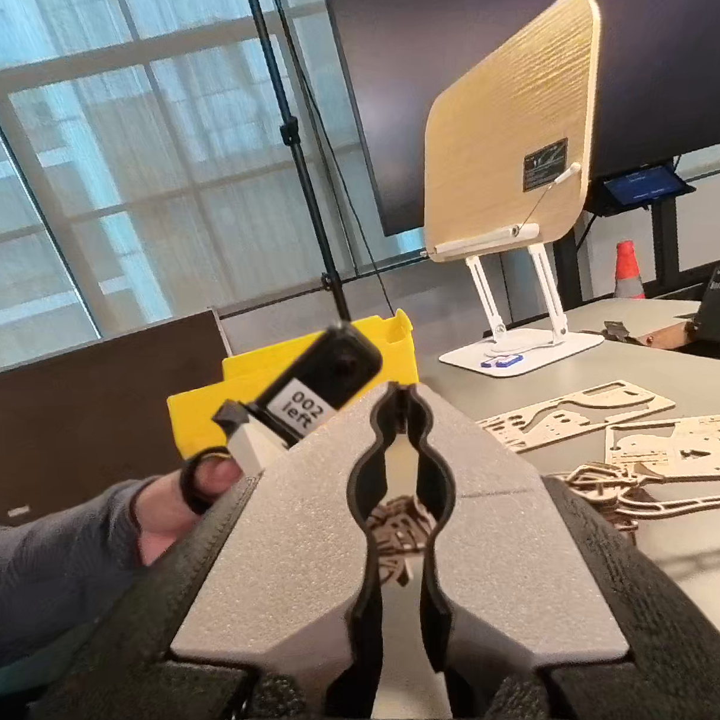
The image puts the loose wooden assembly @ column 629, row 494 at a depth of 0.9 feet.
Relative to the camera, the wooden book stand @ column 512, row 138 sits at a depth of 2.0 feet.
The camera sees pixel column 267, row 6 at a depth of 9.4 feet.
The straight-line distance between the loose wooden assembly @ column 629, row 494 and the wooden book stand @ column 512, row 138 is 1.6 feet.
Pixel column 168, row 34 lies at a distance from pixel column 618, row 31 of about 7.3 feet.
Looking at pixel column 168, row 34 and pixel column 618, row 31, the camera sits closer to pixel column 618, row 31.
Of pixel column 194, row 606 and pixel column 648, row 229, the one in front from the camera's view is pixel column 194, row 606.
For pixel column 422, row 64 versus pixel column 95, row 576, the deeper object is pixel column 422, row 64.
